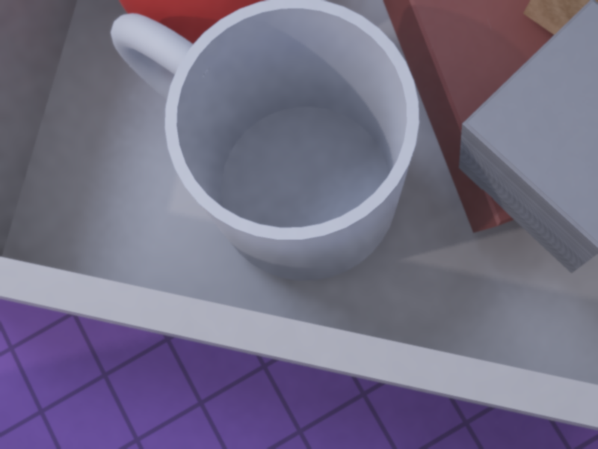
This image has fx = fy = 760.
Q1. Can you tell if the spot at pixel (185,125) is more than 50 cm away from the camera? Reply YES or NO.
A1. NO

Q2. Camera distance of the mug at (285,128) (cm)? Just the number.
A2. 27

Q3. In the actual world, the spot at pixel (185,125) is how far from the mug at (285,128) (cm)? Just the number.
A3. 7

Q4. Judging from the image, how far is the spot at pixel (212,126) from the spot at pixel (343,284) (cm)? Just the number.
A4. 7

